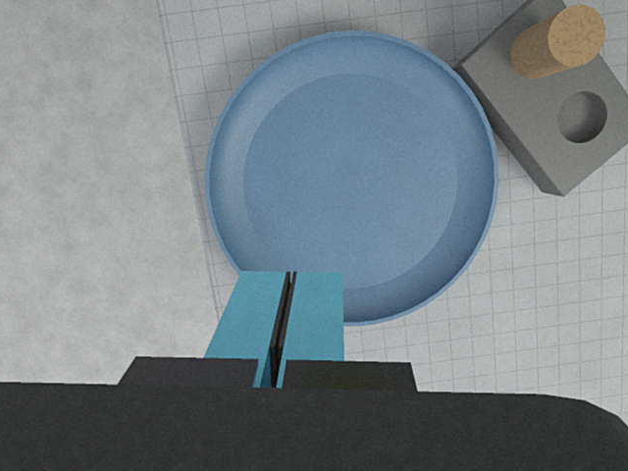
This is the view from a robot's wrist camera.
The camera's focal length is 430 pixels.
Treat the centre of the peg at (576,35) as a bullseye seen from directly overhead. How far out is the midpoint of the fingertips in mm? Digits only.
133
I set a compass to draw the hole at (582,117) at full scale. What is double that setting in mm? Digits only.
24
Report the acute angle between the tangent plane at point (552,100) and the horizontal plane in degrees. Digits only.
0
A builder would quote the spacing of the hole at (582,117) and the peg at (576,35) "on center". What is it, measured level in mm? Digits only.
38
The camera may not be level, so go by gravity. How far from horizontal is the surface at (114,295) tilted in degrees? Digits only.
0
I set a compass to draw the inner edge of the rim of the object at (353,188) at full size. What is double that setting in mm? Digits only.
137
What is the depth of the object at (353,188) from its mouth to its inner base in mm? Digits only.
13
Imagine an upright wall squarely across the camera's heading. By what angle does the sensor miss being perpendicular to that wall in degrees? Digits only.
12
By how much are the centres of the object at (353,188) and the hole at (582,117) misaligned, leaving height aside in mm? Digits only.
111
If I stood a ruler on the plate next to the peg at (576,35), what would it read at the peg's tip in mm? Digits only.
31
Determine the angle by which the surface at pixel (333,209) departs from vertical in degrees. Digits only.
90
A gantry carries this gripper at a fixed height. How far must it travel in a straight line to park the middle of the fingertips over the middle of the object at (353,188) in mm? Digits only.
32
